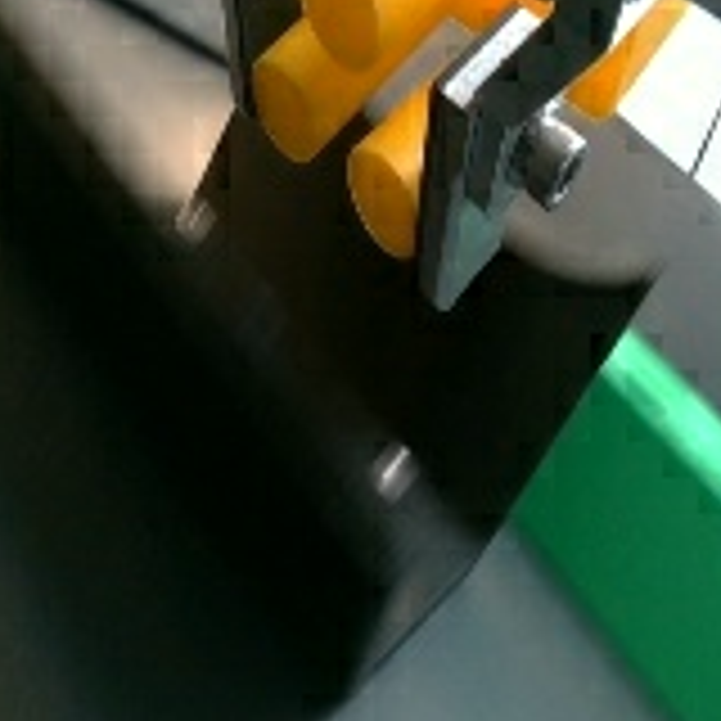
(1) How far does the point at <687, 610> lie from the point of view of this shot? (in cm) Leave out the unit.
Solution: 20.9
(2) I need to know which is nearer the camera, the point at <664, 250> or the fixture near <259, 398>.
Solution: fixture near <259, 398>
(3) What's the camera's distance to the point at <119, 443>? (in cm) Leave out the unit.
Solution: 12.9
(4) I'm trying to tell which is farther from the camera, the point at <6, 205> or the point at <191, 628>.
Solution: point at <6, 205>
